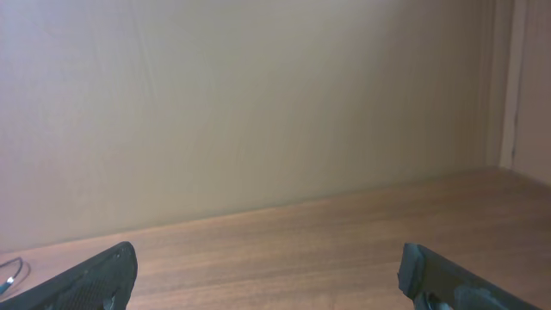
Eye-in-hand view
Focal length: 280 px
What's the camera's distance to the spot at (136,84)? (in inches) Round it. 23 inches
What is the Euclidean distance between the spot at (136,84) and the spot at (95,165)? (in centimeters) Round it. 22 centimeters
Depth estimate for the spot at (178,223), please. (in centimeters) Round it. 67 centimeters
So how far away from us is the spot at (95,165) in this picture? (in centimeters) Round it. 64 centimeters
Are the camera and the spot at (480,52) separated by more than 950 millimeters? no
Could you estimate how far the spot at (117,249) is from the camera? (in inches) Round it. 3 inches
